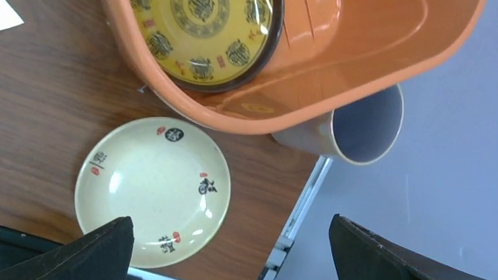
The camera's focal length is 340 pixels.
Answer down or up: on screen, which way is the plate @ (x=158, y=172) from the orange plastic bin @ (x=369, y=26)?
Answer:
down
If the robot picked up the orange plastic bin @ (x=369, y=26), would it need to carry it left or right to reach the plate @ (x=158, y=172)?
Answer:
left
Would the gripper's fingertips be short of the plate @ (x=158, y=172) after a 12 inches push forward? Yes or no?
Answer:
No.
